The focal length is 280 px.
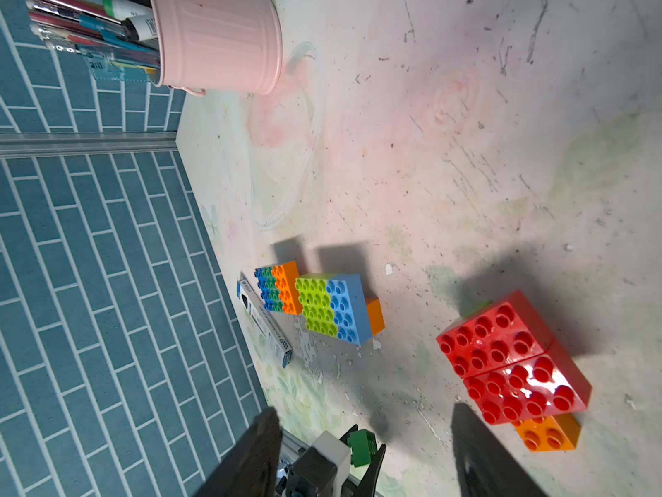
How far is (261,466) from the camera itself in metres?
0.081

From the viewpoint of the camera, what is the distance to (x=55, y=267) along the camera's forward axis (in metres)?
0.629

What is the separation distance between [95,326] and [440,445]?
713 mm

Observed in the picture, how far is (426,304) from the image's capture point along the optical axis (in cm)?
24.9

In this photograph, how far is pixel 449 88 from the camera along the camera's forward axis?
0.189 meters

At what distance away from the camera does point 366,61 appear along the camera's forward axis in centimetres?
24.1

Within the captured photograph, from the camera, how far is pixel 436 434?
275 millimetres

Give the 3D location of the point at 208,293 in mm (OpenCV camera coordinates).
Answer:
(-317, 114, 772)

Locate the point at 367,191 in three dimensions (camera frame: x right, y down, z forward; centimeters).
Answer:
(3.8, -5.2, 27.6)

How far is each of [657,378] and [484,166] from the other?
0.146m

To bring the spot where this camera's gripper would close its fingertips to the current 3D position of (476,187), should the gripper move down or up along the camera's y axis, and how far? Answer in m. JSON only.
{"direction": "up", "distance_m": 0.093}

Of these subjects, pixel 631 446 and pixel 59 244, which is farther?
pixel 59 244

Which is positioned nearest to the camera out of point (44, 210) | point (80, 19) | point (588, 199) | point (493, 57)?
point (588, 199)

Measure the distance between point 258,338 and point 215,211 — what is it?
0.301m

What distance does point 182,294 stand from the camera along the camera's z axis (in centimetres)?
74.1

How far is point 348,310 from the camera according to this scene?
10.98 inches

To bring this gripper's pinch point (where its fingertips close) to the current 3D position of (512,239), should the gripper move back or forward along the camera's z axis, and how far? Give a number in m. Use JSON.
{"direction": "forward", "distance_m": 0.083}

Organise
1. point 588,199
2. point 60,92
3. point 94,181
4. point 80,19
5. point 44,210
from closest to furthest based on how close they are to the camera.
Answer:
point 588,199 < point 80,19 < point 60,92 < point 44,210 < point 94,181

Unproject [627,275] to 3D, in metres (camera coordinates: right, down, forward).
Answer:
(0.159, 0.013, 0.133)

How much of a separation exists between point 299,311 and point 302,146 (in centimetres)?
19.5

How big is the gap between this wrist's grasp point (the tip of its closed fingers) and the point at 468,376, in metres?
0.122

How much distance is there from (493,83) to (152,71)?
1.122ft

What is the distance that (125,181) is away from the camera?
0.721 m

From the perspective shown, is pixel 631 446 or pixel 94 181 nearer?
pixel 631 446

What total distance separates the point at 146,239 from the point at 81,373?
285mm

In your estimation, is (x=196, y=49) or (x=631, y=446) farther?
(x=196, y=49)

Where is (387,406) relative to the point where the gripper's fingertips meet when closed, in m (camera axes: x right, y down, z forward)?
(0.060, 0.128, 0.241)
